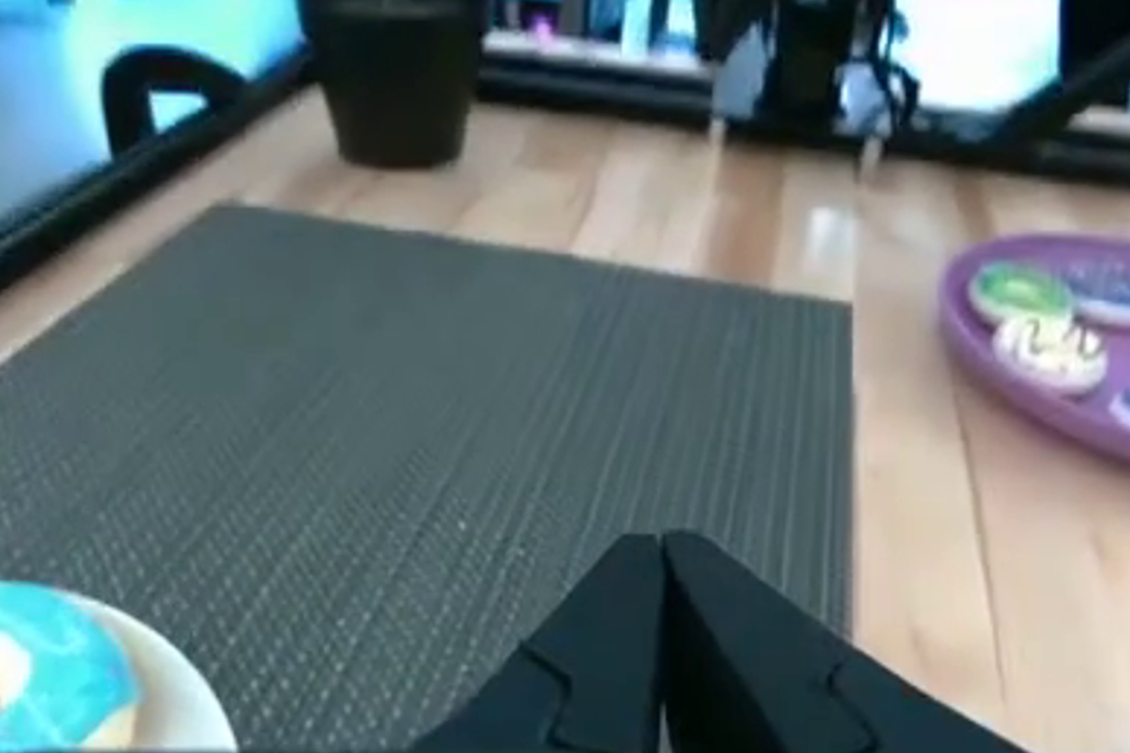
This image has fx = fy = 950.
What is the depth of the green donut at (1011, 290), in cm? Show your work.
True span ≈ 4.9 cm
Edges: (970, 291), (1067, 291)
Apparent span = 1067 - 970 = 97 px
Distance from the camera = focal length * true span / apparent span = 950 * 4.9 / 97 = 48.0 cm
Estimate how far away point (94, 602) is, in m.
0.280
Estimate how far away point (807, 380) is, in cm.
41.9
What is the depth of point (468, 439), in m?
0.371
